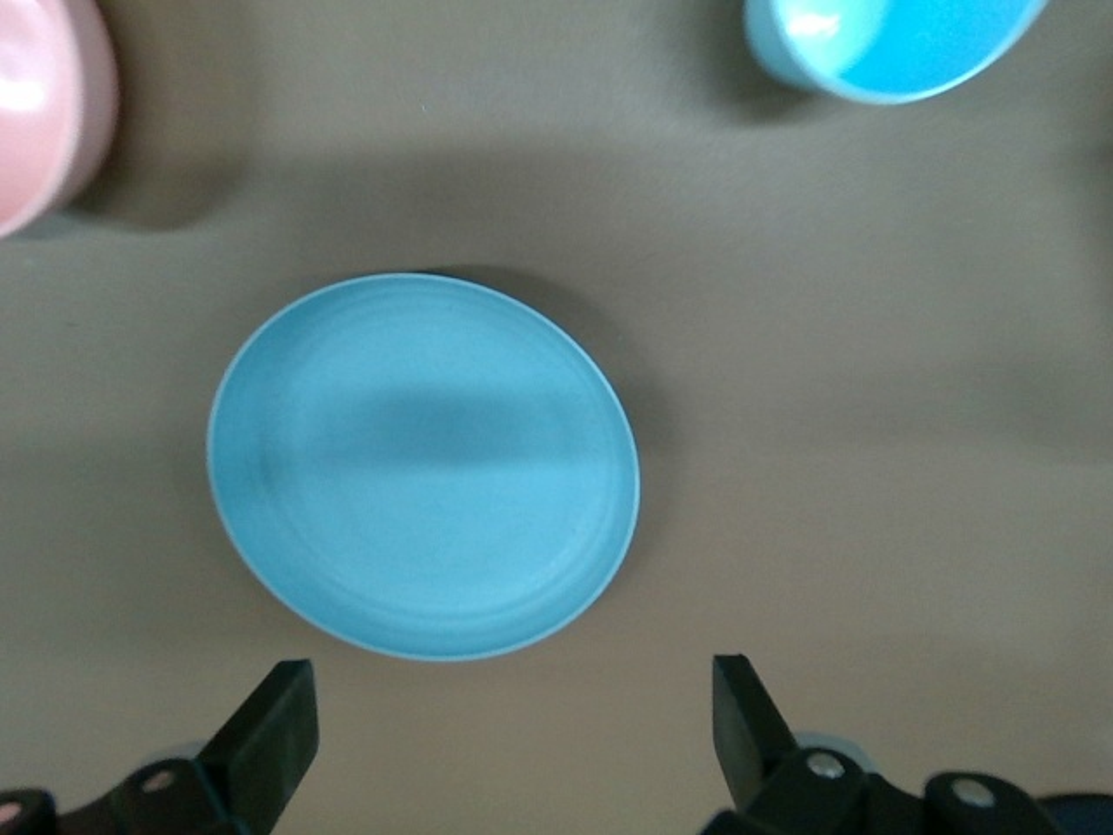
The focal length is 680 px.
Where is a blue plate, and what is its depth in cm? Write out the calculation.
Location: (423, 456)
Edges: (209, 467), (637, 467)
Span in the image = 637 − 209 = 428 px
Physical span ≈ 20.4 cm
Depth = focal length × physical span ÷ span in the image = 680 × 20.4 ÷ 428 = 32.4 cm
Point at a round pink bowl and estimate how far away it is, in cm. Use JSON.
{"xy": [44, 134], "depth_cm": 27.0}
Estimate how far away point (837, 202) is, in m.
0.279
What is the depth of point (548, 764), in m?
0.405
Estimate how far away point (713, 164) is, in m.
0.275
